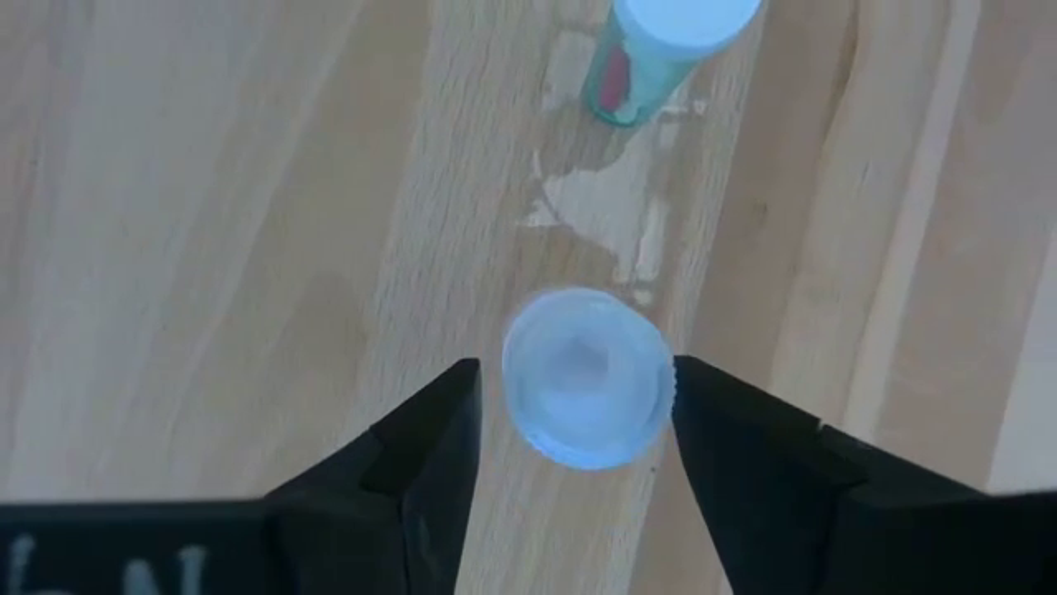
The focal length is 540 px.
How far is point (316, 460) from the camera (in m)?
0.159
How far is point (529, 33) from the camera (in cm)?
15.5
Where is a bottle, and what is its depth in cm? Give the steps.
Position in the image: (588, 362)
Endpoints: (588, 290), (588, 470)
Span in pixels = 470 - 290 = 180 px
Real span ≈ 3.3 cm
Depth = focal length * real span / span in pixels = 540 * 3.3 / 180 = 9.9 cm
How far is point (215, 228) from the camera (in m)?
0.157
